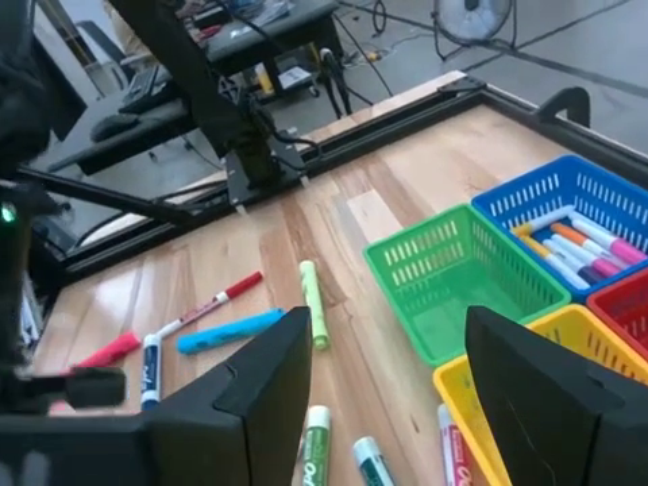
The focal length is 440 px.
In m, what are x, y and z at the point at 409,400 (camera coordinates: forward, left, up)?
(0.338, -0.067, -0.123)

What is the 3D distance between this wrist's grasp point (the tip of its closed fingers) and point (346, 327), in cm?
31.8

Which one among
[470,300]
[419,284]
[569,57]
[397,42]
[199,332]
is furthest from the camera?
[397,42]

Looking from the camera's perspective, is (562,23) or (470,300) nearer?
(470,300)

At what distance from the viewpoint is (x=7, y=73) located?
27.9 centimetres

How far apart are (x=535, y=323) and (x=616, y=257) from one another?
12.9cm

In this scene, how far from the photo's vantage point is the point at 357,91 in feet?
10.678

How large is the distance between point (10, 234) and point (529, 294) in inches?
14.35

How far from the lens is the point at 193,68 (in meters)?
0.547

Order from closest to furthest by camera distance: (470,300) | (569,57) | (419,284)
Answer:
(470,300)
(419,284)
(569,57)

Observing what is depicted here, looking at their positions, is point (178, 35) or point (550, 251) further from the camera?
point (178, 35)

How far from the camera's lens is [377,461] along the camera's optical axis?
0.297 metres

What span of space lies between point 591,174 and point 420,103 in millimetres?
379

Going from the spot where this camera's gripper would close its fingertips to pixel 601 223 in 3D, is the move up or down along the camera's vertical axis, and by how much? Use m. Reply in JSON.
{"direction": "up", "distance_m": 0.038}

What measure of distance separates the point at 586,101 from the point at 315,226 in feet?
1.283

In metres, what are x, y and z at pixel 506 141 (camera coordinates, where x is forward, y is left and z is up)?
(0.576, -0.246, 0.137)

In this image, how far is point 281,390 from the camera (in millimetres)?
75

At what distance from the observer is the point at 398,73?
329.8 centimetres

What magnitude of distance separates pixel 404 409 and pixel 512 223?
21.6 cm

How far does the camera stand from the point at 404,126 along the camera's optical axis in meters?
0.683

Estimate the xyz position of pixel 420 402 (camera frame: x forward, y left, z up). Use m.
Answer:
(0.334, -0.075, -0.124)

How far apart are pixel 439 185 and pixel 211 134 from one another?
1.041 feet

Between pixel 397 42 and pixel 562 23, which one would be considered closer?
pixel 562 23

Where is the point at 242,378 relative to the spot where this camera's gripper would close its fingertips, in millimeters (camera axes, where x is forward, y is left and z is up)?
(-39, 29, -2)

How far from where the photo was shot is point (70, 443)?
3.7 centimetres

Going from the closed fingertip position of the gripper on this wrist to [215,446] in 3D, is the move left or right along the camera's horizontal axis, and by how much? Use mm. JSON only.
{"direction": "left", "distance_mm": 29}

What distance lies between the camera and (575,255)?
1.216 ft
